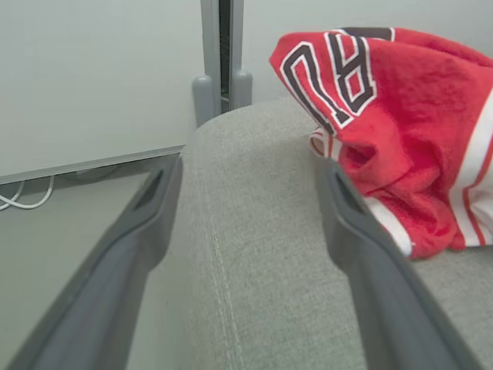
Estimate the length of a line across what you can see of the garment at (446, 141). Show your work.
Actual size: about 13.5 cm
Opposite edges: (435, 253), (457, 43)
Apparent size = sqrt((457 - 435)^2 + (253 - 43)^2) = 211 px
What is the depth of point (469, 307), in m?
0.19
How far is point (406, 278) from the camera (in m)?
0.07
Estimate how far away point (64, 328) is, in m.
0.06
